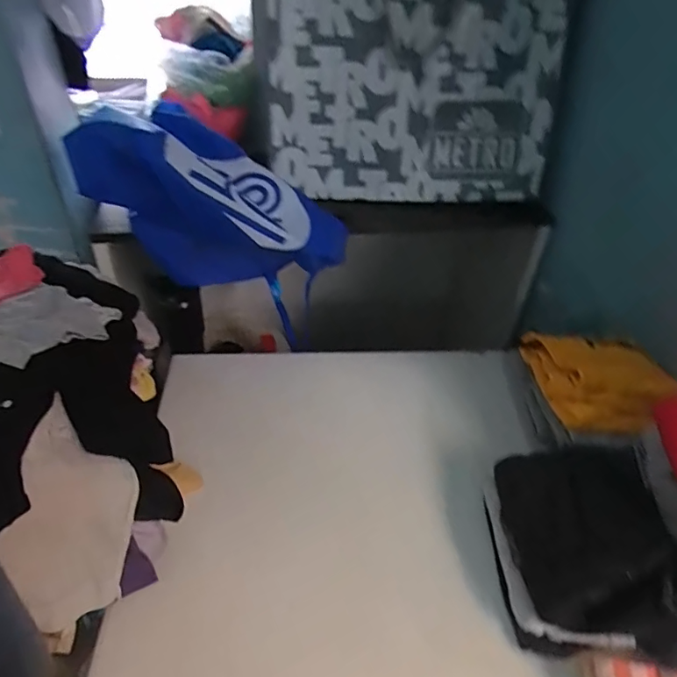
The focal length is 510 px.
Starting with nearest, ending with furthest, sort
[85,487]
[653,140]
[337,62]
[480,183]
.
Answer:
[85,487] → [653,140] → [337,62] → [480,183]

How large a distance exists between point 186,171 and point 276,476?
1.465ft

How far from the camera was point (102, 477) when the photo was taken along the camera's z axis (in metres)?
0.522

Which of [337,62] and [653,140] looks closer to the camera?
[653,140]

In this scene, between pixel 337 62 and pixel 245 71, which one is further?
pixel 245 71

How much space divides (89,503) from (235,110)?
0.782 m

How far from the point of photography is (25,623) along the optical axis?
0.493 metres

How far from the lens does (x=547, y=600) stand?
54.9 cm

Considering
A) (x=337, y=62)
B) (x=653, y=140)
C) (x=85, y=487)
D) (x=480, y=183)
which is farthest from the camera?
(x=480, y=183)

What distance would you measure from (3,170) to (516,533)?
1.024 meters

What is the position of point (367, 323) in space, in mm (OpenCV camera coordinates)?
(66, -34, 1135)

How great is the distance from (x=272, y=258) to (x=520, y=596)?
57.3cm

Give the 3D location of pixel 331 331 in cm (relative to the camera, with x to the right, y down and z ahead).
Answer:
(-1.7, -1.5, 113.7)

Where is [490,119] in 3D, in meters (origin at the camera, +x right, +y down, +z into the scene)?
(0.260, -0.373, 0.867)

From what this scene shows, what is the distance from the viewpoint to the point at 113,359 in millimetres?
578

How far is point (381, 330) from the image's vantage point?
115.3 centimetres

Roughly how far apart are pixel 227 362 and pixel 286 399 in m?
0.140

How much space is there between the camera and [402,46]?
773 millimetres

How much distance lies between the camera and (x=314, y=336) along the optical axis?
113.9cm

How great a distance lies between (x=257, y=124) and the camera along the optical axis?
3.476 ft

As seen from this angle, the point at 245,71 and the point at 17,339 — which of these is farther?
the point at 245,71

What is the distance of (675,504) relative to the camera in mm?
565

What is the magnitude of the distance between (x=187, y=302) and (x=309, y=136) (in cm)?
40.9
